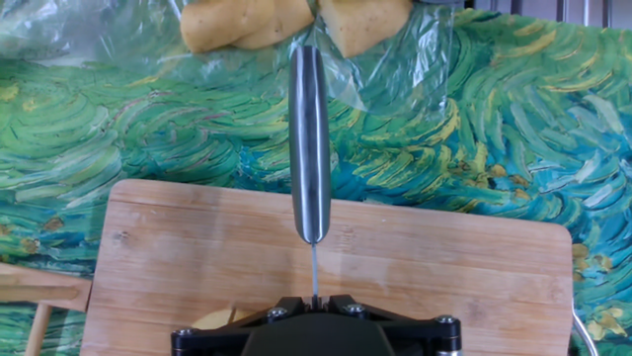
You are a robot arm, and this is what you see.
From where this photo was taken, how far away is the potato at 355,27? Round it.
approximately 35 centimeters
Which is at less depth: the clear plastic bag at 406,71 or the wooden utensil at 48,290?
the wooden utensil
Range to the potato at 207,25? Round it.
approximately 35 centimeters
